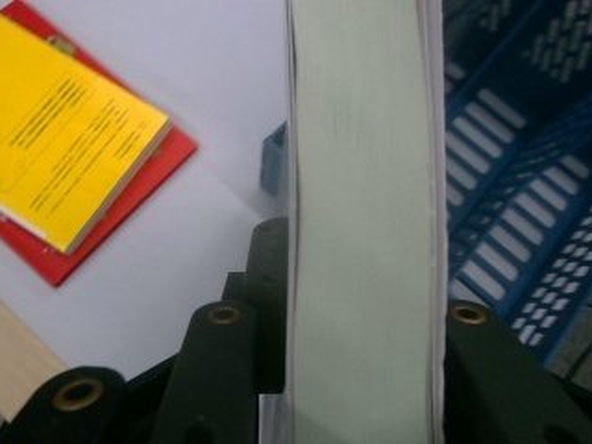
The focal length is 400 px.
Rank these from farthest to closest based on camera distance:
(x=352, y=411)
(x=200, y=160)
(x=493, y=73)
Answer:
(x=493, y=73), (x=200, y=160), (x=352, y=411)

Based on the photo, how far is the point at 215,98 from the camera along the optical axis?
1.301ft

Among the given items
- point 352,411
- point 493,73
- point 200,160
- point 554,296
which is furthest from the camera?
point 493,73

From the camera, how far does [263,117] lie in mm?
397

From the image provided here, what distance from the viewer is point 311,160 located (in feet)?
0.218

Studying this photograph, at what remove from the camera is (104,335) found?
0.331m

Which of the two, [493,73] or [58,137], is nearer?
[58,137]

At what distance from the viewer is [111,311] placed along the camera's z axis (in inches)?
13.25

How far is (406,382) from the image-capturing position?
2.54 inches

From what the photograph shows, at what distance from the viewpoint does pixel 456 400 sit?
0.064m

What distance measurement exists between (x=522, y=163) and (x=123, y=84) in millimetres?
382

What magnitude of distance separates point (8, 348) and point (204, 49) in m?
0.332

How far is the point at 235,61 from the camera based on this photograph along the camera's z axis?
41.0 cm

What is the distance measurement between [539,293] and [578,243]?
0.189 ft

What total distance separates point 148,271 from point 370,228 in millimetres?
318

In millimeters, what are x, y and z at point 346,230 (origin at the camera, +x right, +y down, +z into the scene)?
(8, 1, 66)

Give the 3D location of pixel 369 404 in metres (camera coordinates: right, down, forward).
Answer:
(0.012, 0.029, 0.065)

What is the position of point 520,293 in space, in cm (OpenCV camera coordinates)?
(20.7, 6.6, 37.6)

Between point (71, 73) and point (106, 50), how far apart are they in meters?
0.060

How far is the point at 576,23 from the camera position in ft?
1.112

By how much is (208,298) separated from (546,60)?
0.378 metres

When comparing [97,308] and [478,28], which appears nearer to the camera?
[97,308]

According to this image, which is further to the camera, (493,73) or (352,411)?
(493,73)
